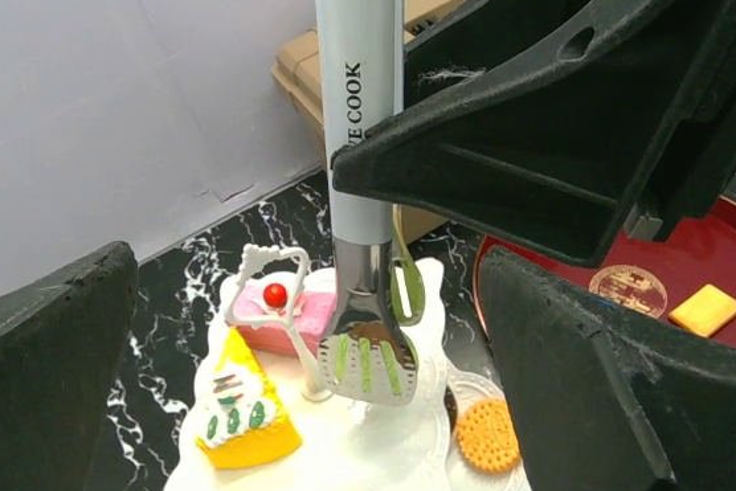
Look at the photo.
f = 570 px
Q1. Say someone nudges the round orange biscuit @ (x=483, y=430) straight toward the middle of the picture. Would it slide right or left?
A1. left

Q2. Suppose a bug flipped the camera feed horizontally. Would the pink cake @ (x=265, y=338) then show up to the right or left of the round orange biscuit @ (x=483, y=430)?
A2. right

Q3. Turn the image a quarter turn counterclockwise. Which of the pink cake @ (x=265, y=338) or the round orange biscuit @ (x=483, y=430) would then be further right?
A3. the round orange biscuit

